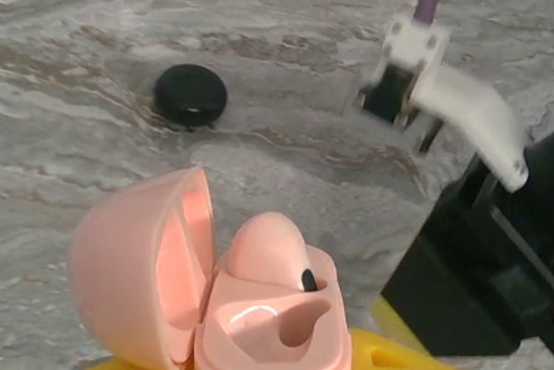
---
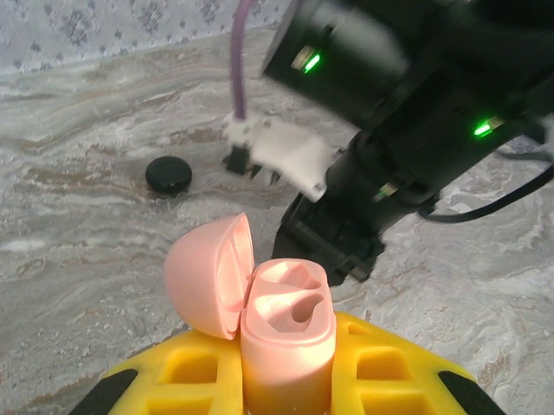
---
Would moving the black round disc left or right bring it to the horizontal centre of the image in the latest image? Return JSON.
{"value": "right"}
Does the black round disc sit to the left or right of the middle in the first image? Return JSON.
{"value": "left"}
